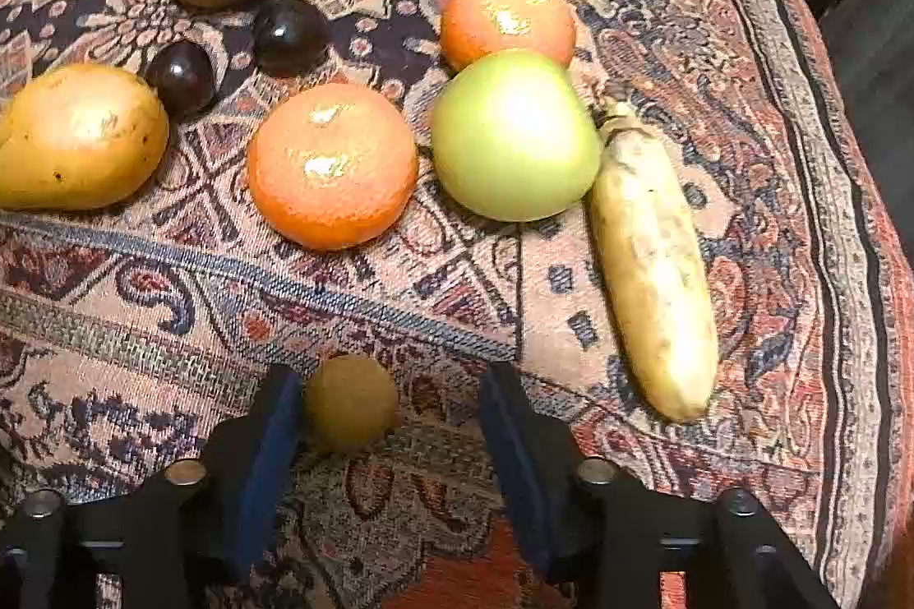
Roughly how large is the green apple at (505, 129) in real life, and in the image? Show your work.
Real size ≈ 4.6 cm
Opposite edges: (472, 63), (548, 215)
Size in pixels = √((548 - 472)² + (215 - 63)²) = 170 px
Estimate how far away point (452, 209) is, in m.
0.153
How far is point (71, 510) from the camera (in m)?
0.067
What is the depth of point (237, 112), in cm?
16.6
